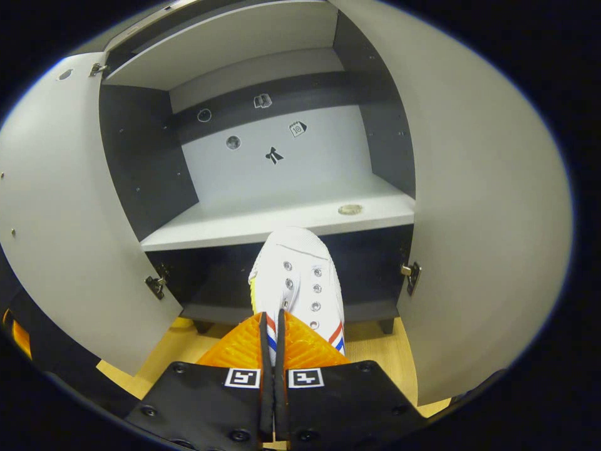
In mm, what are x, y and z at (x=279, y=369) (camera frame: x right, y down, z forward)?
(-6, 71, 65)

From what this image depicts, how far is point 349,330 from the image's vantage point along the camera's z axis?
1.300ft

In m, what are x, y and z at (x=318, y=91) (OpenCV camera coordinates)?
(0.058, -0.358, 0.370)

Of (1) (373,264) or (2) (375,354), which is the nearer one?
(2) (375,354)

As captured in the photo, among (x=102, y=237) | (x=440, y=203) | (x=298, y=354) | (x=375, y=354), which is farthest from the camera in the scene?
(x=375, y=354)

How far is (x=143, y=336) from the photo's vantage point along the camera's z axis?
0.735 feet

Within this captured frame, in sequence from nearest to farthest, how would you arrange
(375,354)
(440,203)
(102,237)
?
(440,203)
(102,237)
(375,354)

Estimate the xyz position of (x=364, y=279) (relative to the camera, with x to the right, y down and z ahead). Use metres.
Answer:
(0.139, 0.128, 0.401)

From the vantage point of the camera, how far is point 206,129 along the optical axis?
41.8cm

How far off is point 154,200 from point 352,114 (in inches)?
19.76

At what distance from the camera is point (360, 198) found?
333 mm

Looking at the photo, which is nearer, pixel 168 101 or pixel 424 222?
pixel 424 222

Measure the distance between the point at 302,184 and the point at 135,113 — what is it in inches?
18.11

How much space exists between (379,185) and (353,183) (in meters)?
0.064

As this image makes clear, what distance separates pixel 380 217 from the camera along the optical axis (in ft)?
0.825

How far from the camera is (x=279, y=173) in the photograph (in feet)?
1.561

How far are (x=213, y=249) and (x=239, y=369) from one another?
0.534 meters

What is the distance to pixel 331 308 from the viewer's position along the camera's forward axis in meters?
0.141

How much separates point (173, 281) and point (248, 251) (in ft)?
0.783

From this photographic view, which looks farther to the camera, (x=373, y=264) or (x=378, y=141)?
(x=373, y=264)

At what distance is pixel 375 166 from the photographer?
42.6cm

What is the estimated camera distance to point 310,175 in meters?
0.477

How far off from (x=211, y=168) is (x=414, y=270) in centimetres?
51.4
